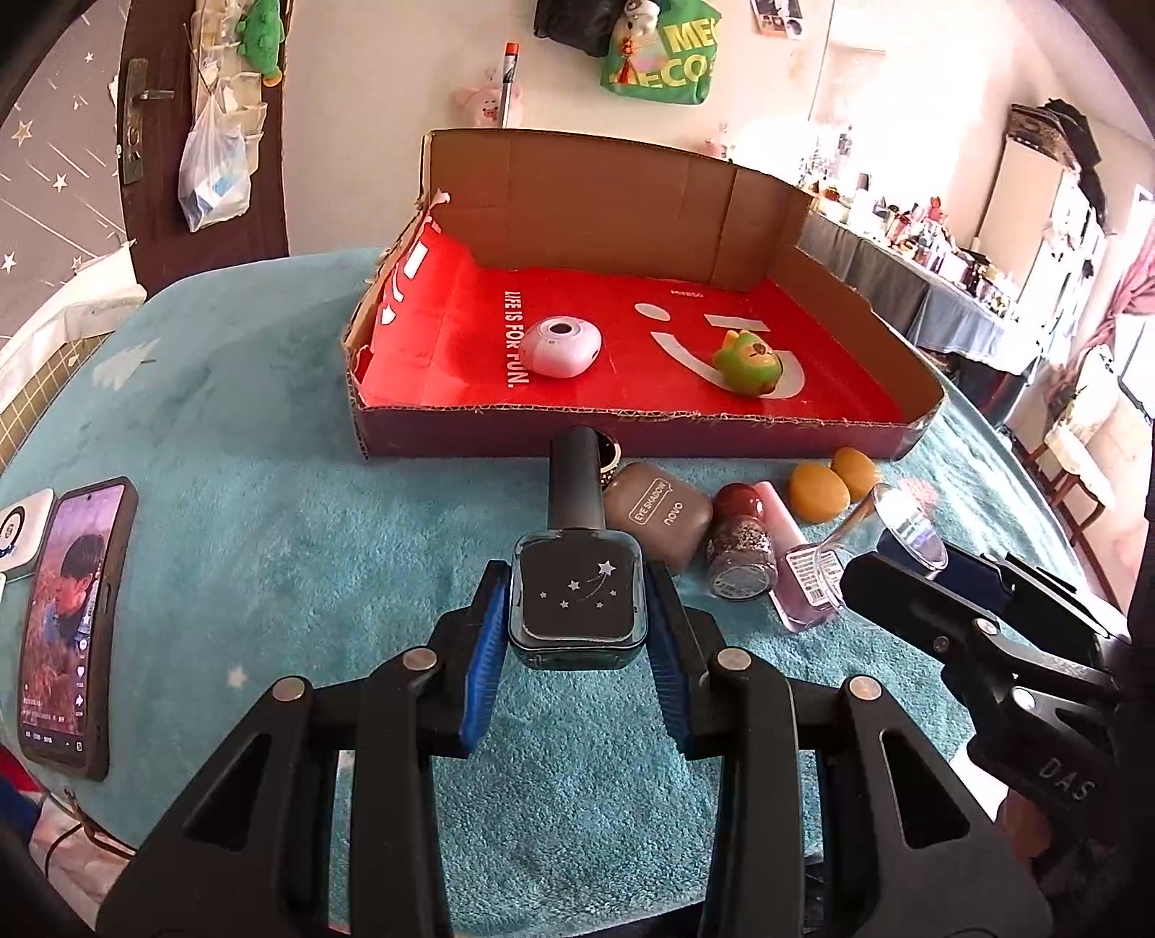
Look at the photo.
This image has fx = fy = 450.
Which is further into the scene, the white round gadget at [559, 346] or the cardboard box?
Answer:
cardboard box
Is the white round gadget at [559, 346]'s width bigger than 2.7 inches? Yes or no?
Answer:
No.
